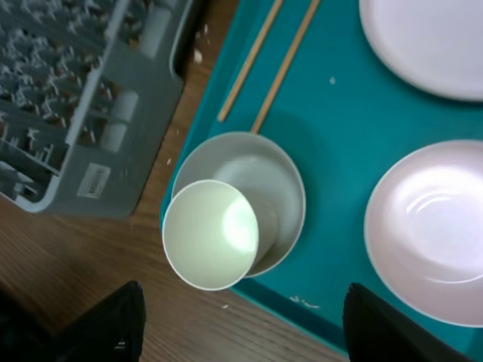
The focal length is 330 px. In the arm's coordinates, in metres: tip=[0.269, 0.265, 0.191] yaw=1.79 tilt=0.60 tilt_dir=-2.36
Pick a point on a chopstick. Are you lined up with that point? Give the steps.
Chopstick: pixel (291, 53)
Where the gripper would land, going straight down: (323, 234)
Gap right in the image: about -0.028 m
Gap up in the image: about 0.169 m
Image right, in the arm's axes = (cos(yaw), sin(yaw)) = (cos(1.79), sin(1.79)) = (-0.217, 0.976)
Image up, in the arm's axes = (-sin(yaw), cos(yaw)) = (-0.976, -0.217)
Move = gap right * image right + gap up * image up = -0.028 * (-0.217, 0.976) + 0.169 * (-0.976, -0.217) = (-0.159, -0.064) m
Goal = tip + move = (0.269, 0.265) + (-0.159, -0.064) = (0.110, 0.201) m
Length of the move = sqrt((-0.159)^2 + (-0.064)^2) = 0.171 m
Lined up (within 0.02 m)? 0.171 >= 0.02, so no
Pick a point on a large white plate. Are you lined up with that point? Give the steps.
Large white plate: pixel (474, 49)
Where the gripper would land, going straight down: (323, 234)
Gap right in the image: about 0.119 m
Gap up in the image: about 0.148 m
Image right, in the arm's axes = (cos(yaw), sin(yaw)) = (cos(1.79), sin(1.79)) = (-0.217, 0.976)
Image up, in the arm's axes = (-sin(yaw), cos(yaw)) = (-0.976, -0.217)
Move = gap right * image right + gap up * image up = 0.119 * (-0.217, 0.976) + 0.148 * (-0.976, -0.217) = (-0.170, 0.084) m
Goal = tip + move = (0.269, 0.265) + (-0.170, 0.084) = (0.099, 0.349) m
Length of the move = sqrt((-0.170)^2 + 0.084^2) = 0.190 m
Lined up (within 0.02 m)? 0.190 >= 0.02, so no
